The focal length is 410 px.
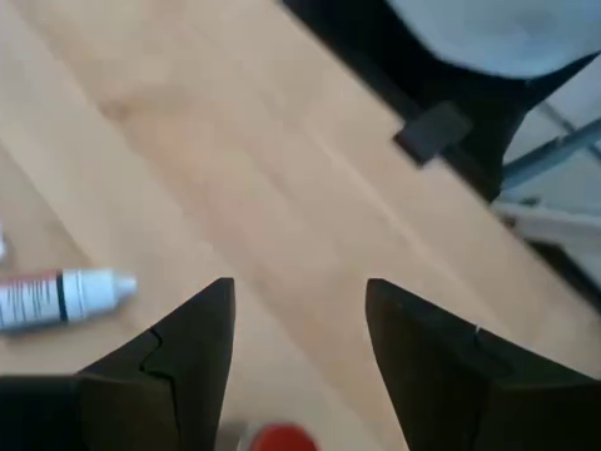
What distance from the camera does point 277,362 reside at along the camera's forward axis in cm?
16.7

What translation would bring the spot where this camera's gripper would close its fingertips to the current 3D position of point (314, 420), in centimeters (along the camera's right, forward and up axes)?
(0.5, 5.3, -5.8)

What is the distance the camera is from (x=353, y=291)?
19.6cm

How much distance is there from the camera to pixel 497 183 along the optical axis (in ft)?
0.867

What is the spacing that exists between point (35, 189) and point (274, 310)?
11.5 centimetres

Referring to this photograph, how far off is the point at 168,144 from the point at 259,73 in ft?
0.260

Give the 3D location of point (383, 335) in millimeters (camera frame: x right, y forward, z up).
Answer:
(19, 95, -25)

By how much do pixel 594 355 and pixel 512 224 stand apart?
0.080m

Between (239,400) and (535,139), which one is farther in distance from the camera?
(535,139)

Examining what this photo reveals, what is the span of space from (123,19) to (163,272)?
0.509ft

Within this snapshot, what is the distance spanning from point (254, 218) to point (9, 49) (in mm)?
149

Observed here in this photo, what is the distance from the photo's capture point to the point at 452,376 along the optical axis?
68mm

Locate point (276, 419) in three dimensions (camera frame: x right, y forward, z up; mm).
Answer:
(-10, 157, -76)

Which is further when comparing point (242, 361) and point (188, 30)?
point (188, 30)

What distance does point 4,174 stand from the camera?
0.527ft

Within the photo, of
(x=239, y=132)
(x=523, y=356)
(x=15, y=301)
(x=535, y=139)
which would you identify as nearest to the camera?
(x=523, y=356)

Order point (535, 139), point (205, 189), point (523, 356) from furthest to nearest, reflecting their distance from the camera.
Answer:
1. point (535, 139)
2. point (205, 189)
3. point (523, 356)

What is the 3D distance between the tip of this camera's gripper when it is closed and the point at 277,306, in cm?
7.1

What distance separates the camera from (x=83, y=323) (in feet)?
0.482

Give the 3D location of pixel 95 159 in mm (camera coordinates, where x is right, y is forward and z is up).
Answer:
(-94, 179, 30)

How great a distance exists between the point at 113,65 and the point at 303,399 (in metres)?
0.189

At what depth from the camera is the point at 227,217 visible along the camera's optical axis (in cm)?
19.0

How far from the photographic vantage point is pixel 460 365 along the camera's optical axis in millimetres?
65

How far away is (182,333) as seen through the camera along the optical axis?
7.2 cm

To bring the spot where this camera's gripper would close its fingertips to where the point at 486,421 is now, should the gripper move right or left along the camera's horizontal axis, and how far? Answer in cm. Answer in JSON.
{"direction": "right", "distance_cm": 2.6}

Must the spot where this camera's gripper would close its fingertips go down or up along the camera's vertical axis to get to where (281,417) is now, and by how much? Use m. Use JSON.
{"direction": "down", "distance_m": 0.056}
